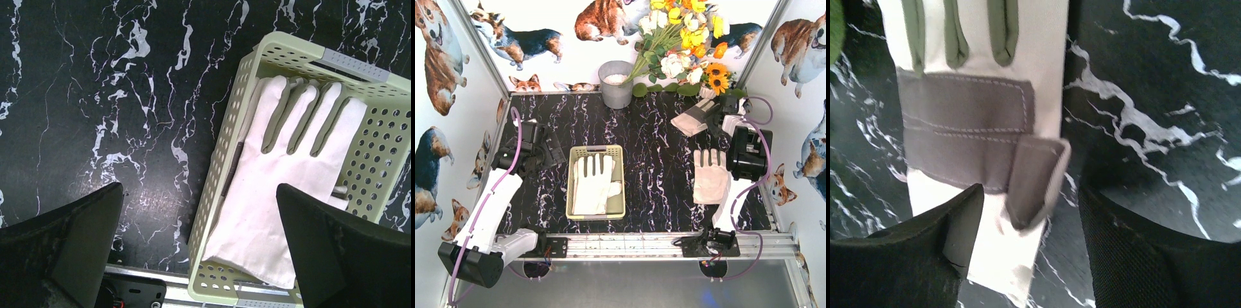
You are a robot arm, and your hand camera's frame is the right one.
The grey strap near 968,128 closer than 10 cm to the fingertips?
yep
